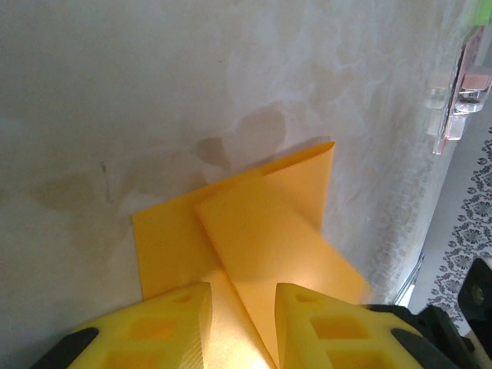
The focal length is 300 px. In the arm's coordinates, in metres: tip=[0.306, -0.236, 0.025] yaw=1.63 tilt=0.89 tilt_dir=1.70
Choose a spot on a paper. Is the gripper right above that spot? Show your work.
Paper: at (261, 237)
Where the gripper would land: (219, 283)
Error right in the picture: about 0.021 m
Error up in the picture: about 0.008 m
Picture right, in the arm's axes = (cos(yaw), sin(yaw)) = (cos(1.63), sin(1.63)) = (-0.059, 0.998)
Picture up, in the arm's axes = (-sin(yaw), cos(yaw)) = (-0.998, -0.059)
Move = error right * picture right + error up * picture up = 0.021 * (-0.059, 0.998) + 0.008 * (-0.998, -0.059) = (-0.009, 0.020) m
New position = tip + move = (0.306, -0.236) + (-0.009, 0.020) = (0.297, -0.216) m
Distance to move = sqrt((-0.009)^2 + 0.020^2) = 0.022 m
Lined up (within 0.02 m)? 0.022 >= 0.02, so no
